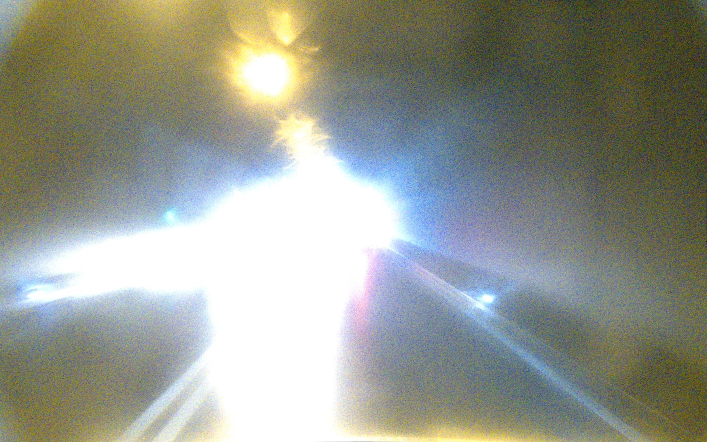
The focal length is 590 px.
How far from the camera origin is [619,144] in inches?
327

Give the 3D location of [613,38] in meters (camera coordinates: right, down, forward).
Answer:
(3.32, -2.23, 7.77)

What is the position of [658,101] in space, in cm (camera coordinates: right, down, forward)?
(358, -132, 711)

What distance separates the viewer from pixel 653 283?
7.20 meters

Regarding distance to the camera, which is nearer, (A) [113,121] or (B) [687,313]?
(B) [687,313]

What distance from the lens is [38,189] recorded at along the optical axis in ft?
42.7

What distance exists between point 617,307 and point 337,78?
11.6 metres

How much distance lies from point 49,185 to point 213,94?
5.79m

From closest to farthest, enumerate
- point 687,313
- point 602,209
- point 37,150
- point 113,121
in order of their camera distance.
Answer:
1. point 687,313
2. point 602,209
3. point 37,150
4. point 113,121

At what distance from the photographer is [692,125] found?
6.57 meters

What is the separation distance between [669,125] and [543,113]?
13.5ft

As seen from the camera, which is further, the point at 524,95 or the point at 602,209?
the point at 524,95

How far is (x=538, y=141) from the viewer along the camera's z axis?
11.5m

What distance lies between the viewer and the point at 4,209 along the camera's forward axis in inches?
449

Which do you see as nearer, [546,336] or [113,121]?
[546,336]

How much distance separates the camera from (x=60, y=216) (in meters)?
13.7

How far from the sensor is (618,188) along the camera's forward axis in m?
8.27

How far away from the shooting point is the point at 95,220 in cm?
1579

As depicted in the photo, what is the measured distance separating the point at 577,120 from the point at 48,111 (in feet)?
35.7

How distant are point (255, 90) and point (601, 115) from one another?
11.2 metres

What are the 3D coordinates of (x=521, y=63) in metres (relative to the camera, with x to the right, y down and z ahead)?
(3.09, -2.78, 11.32)

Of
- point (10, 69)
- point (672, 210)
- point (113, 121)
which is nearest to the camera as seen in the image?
point (672, 210)

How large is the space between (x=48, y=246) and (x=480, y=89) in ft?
34.7
